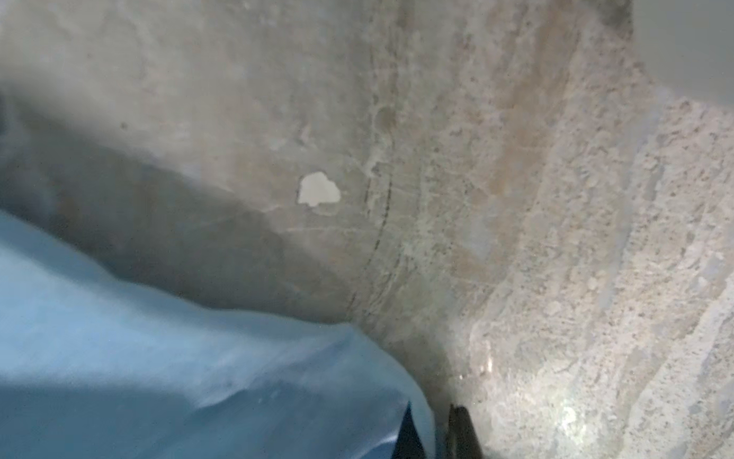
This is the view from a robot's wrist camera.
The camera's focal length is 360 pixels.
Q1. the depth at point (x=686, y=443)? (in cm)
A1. 10.0cm

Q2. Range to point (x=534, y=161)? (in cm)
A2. 7.8cm

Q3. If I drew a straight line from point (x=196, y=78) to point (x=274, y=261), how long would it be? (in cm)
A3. 3.7cm

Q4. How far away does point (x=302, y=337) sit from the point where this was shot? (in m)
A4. 0.090m

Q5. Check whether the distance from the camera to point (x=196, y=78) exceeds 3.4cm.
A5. yes

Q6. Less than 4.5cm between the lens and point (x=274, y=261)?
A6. no

